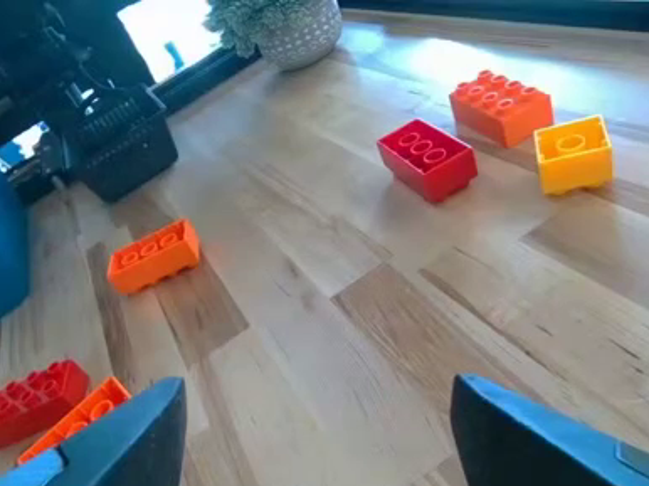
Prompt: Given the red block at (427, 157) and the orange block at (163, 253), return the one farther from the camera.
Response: Probably the orange block.

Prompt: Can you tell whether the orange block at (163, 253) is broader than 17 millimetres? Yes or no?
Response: yes

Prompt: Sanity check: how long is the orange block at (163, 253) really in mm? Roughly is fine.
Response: I'd put the orange block at (163, 253) at 68 millimetres.

